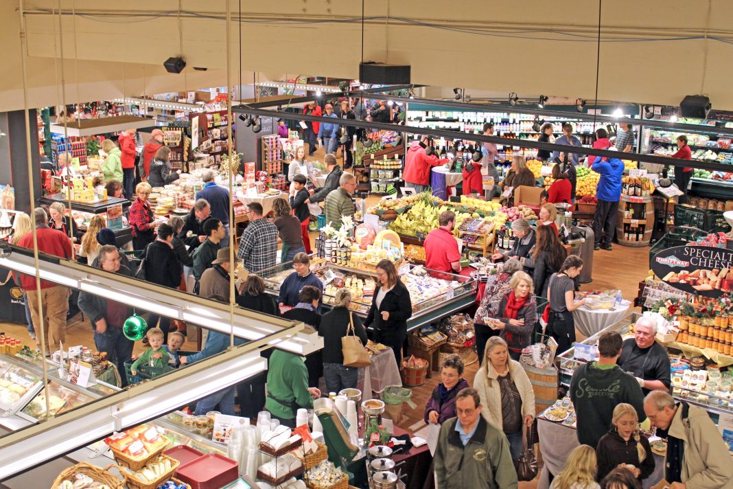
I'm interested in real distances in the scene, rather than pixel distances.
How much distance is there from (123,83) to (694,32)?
9.50m

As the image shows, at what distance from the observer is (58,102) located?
10289 mm

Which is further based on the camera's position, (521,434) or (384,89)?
(384,89)

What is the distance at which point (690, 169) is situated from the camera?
44.7 ft

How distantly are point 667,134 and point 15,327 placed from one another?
12537 millimetres

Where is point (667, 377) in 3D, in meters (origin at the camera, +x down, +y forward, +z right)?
(1.03, 6.30, 2.34)

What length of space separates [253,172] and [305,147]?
8646 millimetres

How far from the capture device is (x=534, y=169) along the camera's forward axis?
50.1 feet

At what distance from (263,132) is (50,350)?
309 inches

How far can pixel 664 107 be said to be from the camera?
1430 cm

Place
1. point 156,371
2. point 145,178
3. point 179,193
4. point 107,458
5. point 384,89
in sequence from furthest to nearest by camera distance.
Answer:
point 145,178 → point 179,193 → point 384,89 → point 156,371 → point 107,458

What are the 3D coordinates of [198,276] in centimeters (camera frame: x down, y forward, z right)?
(36, 901, -187)

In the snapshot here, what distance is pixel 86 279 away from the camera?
459 cm

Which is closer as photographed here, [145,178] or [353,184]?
[353,184]

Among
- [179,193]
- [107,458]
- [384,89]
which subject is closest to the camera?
[107,458]

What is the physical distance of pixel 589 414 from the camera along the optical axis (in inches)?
225

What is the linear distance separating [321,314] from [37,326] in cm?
343

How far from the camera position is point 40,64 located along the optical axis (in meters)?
11.5

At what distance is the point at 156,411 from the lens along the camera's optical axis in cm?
328

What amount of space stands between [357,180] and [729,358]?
11.1m

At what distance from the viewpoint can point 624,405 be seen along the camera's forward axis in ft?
17.0

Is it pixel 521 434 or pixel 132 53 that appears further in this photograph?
pixel 132 53

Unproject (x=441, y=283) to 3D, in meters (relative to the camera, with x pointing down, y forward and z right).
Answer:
(0.44, 9.10, 0.84)
